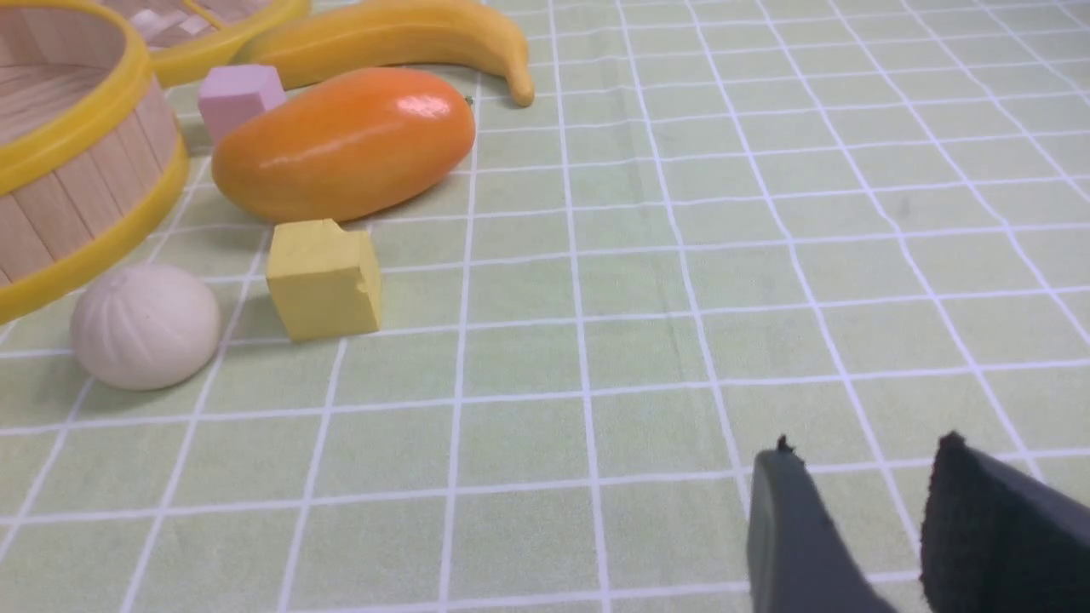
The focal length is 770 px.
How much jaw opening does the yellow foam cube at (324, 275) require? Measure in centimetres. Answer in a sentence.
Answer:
To fit around the yellow foam cube at (324, 275), the fingers should spread 4.3 cm.
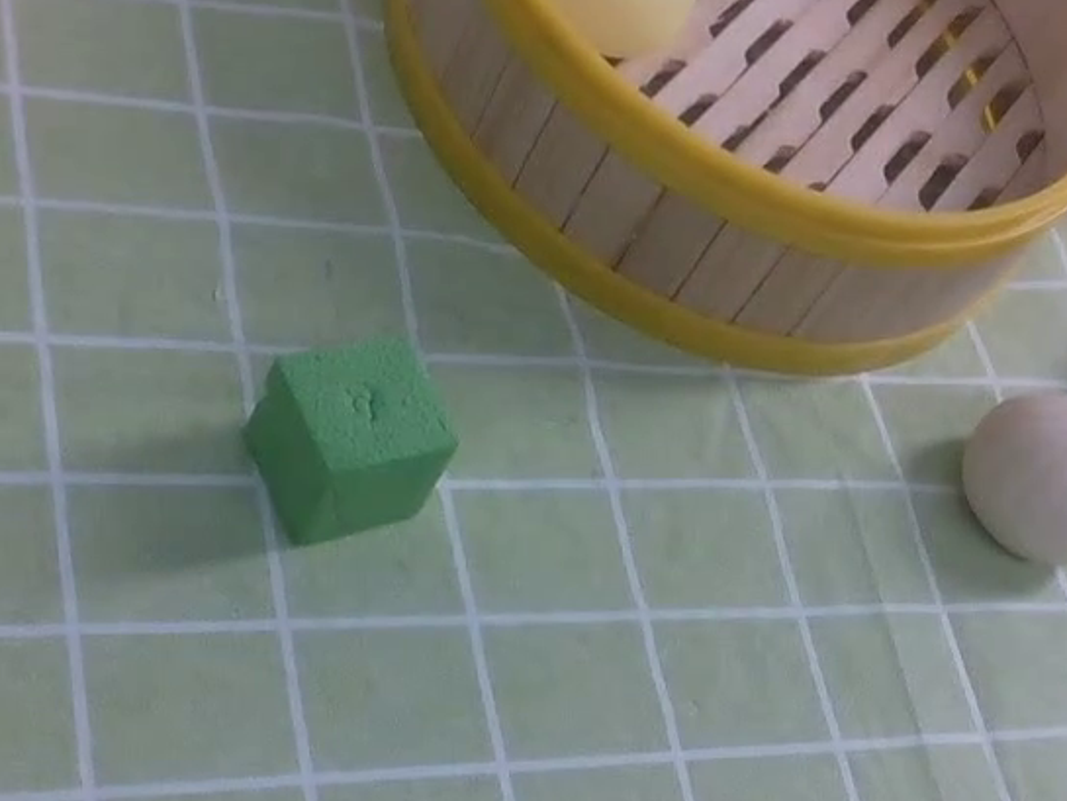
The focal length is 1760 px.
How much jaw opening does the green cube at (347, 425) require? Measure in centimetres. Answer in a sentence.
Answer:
To fit around the green cube at (347, 425), the fingers should spread 4.7 cm.
